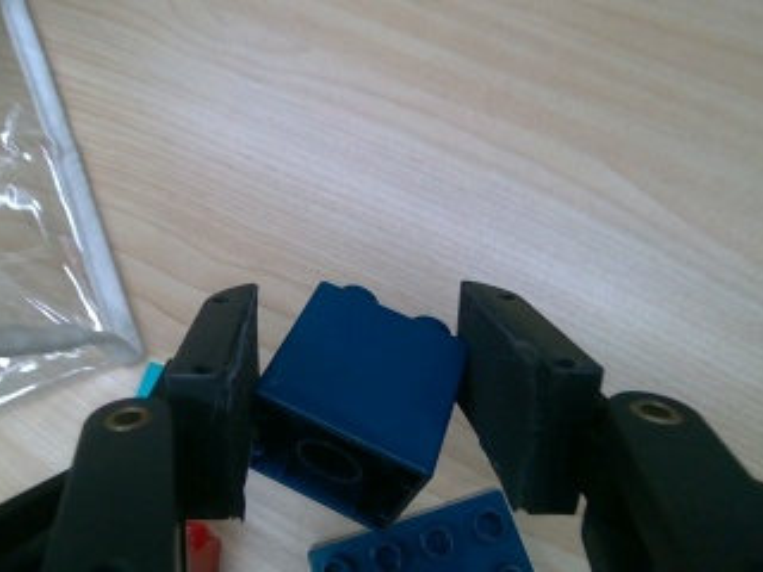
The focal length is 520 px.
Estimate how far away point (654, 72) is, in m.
0.199
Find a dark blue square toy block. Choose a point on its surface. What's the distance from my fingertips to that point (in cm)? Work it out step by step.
Where the fingertips would meet: at (354, 316), depth ≈ 11.2 cm
Dark blue square toy block: at (356, 394), depth ≈ 8.9 cm
Forward = object depth - fingertip depth = 8.9 - 11.2 = -2.3 cm
Right of the fingertips ≈ -0.2 cm
Down from the fingertips ≈ 1.2 cm
Straight-line distance = √(forward² + right² + down²) = √((-2.3)² + (-0.2)² + 1.2²) = 2.6 cm
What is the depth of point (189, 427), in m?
0.071
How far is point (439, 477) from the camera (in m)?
0.169
